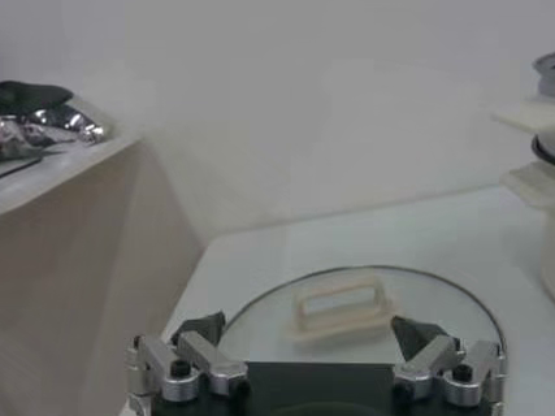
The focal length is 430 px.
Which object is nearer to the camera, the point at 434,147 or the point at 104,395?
the point at 434,147

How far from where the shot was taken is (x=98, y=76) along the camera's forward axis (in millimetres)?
672

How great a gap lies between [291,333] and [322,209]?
13.97 inches

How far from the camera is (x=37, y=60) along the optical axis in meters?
0.67

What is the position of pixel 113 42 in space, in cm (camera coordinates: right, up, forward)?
(-24.5, 24.8, 65.3)

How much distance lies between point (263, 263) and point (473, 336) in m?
0.31

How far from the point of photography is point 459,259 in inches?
20.04

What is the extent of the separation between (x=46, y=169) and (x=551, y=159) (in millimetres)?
512

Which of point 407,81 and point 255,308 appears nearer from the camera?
point 255,308

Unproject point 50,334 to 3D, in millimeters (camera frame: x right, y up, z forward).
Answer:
(-447, -249, 847)

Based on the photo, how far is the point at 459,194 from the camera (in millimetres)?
686

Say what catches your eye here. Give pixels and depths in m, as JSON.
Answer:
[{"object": "cover", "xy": [360, 317], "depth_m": 0.389}]

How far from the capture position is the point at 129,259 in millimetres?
781

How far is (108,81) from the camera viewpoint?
675mm

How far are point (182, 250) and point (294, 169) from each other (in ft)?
0.82

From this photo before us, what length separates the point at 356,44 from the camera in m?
0.63

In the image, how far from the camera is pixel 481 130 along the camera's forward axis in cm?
66.0

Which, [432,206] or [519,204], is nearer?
[519,204]
